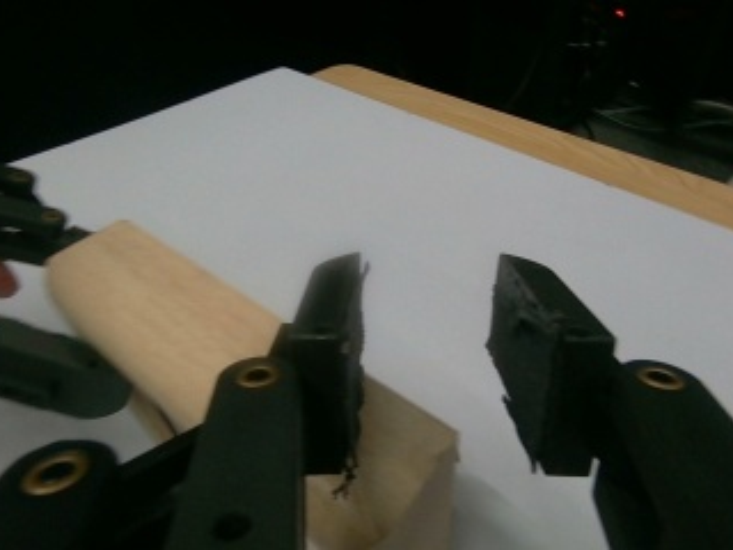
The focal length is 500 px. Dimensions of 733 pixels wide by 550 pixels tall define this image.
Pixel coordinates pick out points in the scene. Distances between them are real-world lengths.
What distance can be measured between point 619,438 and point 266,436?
4.4 centimetres

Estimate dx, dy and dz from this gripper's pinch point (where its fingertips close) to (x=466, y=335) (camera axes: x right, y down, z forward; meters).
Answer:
(0.043, 0.024, 0.156)

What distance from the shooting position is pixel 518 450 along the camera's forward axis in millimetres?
217

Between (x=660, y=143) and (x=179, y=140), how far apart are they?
66.68 inches

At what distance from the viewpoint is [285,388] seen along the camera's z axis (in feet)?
0.229

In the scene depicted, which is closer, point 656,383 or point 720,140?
point 656,383

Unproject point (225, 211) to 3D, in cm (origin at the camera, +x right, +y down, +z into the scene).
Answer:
(-10.3, -4.6, 36.9)

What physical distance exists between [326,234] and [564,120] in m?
1.601

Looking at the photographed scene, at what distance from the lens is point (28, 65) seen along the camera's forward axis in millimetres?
792

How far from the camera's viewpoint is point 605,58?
5.526 feet

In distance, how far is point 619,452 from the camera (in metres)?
0.061

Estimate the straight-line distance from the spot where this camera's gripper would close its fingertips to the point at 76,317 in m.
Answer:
0.101

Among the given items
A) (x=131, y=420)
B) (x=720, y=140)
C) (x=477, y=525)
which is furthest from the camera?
(x=720, y=140)

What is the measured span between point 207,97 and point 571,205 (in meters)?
0.387

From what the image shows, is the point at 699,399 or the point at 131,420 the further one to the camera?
the point at 131,420

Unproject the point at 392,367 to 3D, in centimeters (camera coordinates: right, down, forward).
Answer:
(1.4, 4.8, 25.5)

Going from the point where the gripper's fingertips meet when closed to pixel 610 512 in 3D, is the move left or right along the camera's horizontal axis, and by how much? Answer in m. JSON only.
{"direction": "right", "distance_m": 0.020}

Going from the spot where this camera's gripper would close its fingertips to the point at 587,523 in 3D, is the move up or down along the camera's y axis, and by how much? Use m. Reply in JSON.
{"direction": "down", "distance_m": 0.089}

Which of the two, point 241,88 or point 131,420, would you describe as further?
point 241,88

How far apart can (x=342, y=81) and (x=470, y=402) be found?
0.470 metres

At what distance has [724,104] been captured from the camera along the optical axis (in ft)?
5.685

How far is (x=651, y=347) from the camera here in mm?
255

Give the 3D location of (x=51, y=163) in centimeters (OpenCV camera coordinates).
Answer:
(-27.4, -9.7, 43.6)

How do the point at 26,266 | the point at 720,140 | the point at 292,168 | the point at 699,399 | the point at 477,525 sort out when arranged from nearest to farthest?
the point at 699,399 < the point at 477,525 < the point at 26,266 < the point at 292,168 < the point at 720,140

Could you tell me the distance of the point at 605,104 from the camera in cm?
186.6

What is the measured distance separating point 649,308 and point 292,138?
319mm

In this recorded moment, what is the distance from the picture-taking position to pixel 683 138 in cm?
166.2
